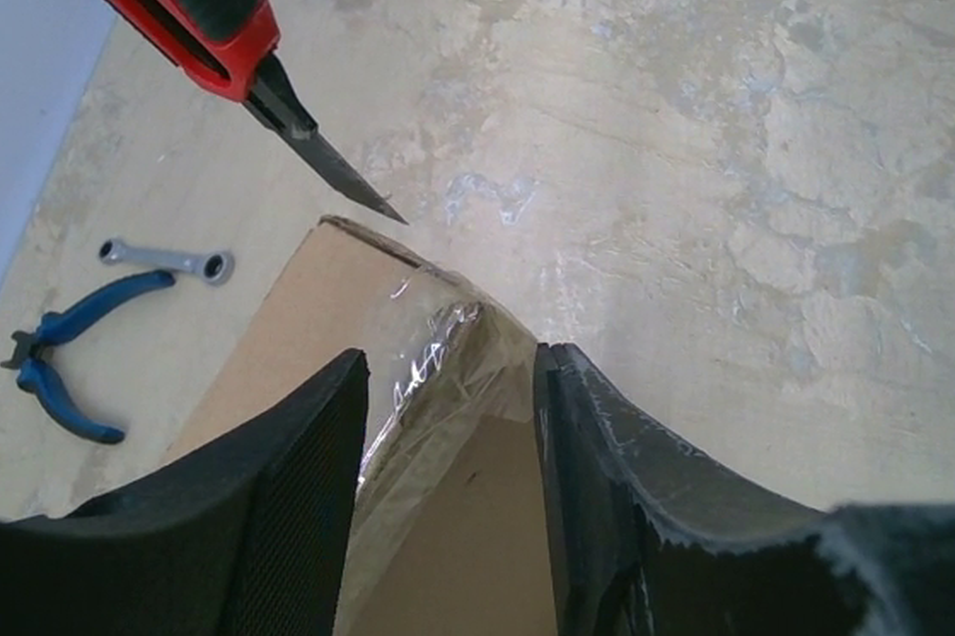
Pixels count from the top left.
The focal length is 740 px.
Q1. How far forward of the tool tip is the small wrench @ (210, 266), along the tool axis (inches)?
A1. Around 8.9 in.

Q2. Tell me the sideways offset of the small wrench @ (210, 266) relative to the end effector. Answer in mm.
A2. 182 mm left.

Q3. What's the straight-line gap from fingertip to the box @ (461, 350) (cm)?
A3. Around 1.2 cm.

